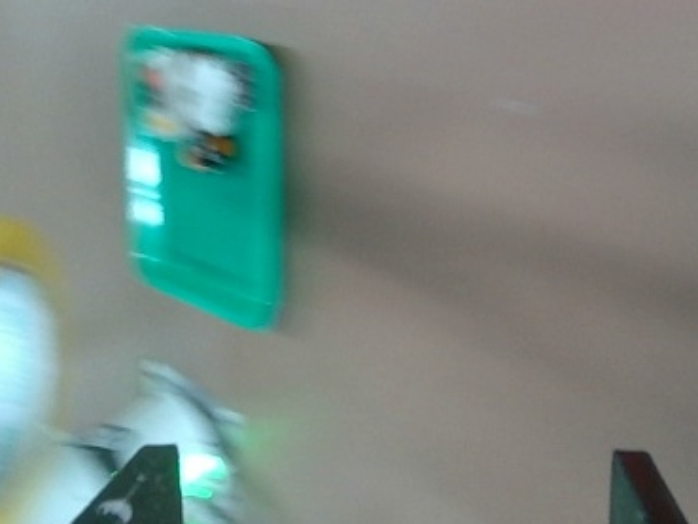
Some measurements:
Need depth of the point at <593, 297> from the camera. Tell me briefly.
Around 602 millimeters.
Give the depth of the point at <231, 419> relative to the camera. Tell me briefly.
Close to 1032 millimeters.
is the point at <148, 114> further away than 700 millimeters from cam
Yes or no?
yes
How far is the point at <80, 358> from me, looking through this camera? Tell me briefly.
Roughly 1305 millimeters from the viewpoint.
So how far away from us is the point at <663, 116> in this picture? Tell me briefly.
The depth is 521 millimeters.
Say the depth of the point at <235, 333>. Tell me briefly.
Roughly 979 millimeters.
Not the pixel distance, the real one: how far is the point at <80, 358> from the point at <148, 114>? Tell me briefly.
That's roughly 539 millimeters.
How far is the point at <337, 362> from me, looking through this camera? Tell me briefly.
Its depth is about 852 millimeters.
